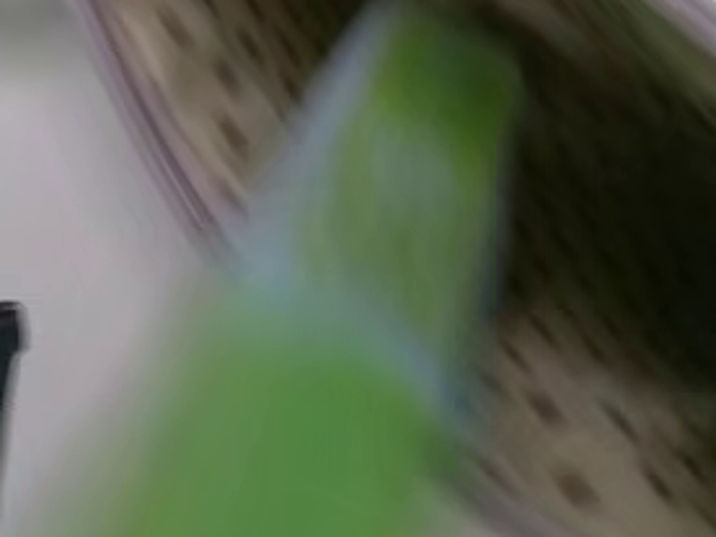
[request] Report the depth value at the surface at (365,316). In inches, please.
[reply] Approx. 4.2 inches.
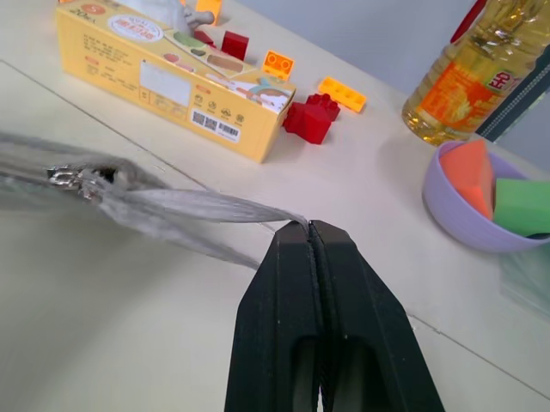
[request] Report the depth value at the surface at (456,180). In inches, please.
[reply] Approx. 12.8 inches.
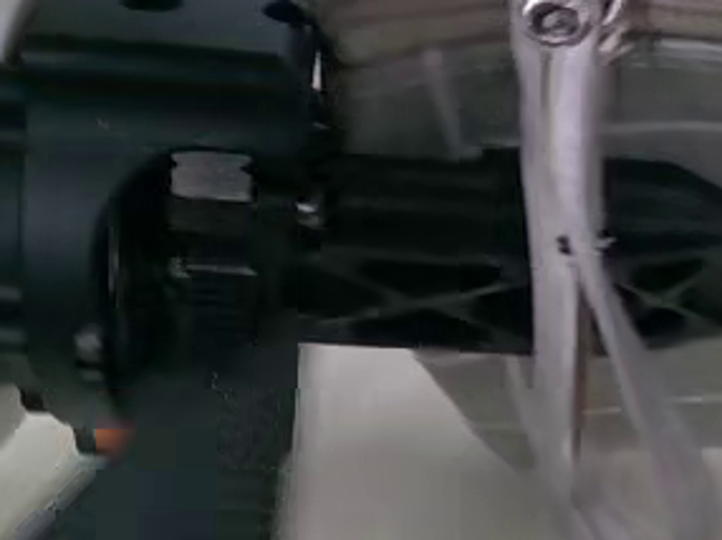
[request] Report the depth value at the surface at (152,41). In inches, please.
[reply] Approx. 4.2 inches.
